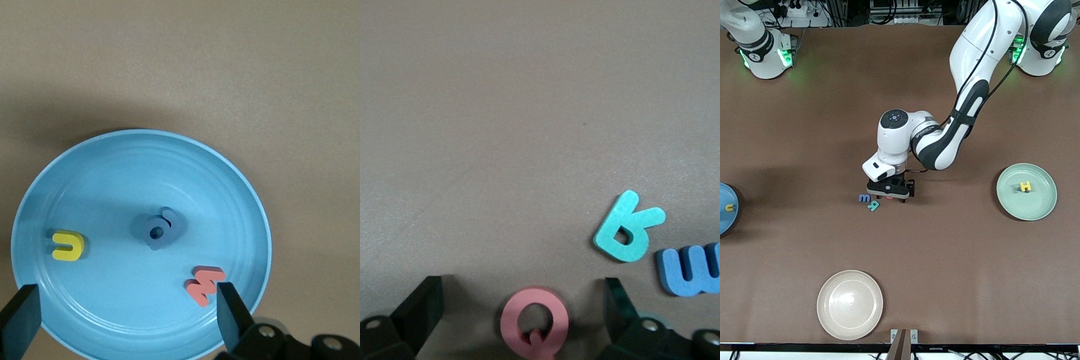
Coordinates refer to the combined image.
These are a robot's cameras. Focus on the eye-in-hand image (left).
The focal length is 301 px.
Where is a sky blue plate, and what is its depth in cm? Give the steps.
Location: (131, 169)
Edges: (11, 245), (271, 245)
Apparent size = 271 - 11 = 260 px
Real size ~ 19.4 cm
Distance = focal length * real size / apparent size = 301 * 19.4 / 260 = 22.5 cm
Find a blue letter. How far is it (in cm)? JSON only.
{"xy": [161, 228], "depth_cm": 23.5}
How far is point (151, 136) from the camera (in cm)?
21.2
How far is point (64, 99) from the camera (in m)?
0.227
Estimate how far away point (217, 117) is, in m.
0.230
